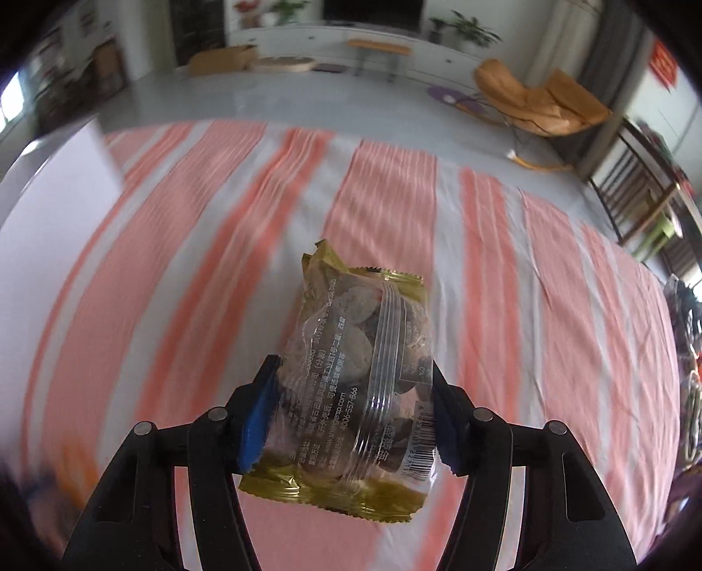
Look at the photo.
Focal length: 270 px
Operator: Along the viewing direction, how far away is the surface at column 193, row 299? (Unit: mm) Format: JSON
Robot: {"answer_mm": 144}
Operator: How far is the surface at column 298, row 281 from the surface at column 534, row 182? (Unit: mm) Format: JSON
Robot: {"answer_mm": 1617}
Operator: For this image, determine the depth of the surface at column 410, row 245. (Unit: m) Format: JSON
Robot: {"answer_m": 0.176}
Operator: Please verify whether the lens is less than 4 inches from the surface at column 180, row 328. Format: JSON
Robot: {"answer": false}
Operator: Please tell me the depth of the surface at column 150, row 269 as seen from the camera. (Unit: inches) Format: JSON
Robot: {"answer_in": 5.9}
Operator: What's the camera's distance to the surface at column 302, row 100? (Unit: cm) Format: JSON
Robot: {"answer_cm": 136.4}
